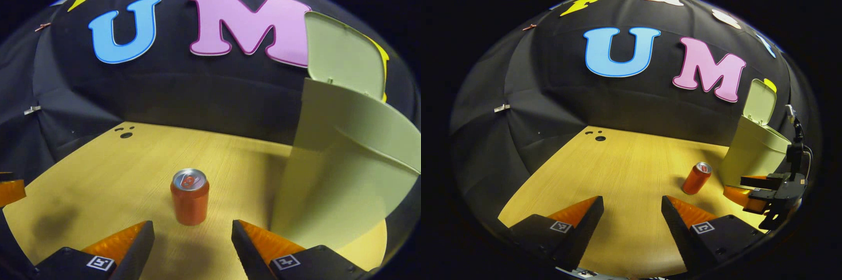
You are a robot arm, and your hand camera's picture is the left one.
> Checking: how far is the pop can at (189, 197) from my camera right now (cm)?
23 centimetres
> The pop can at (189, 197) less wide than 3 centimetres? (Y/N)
N
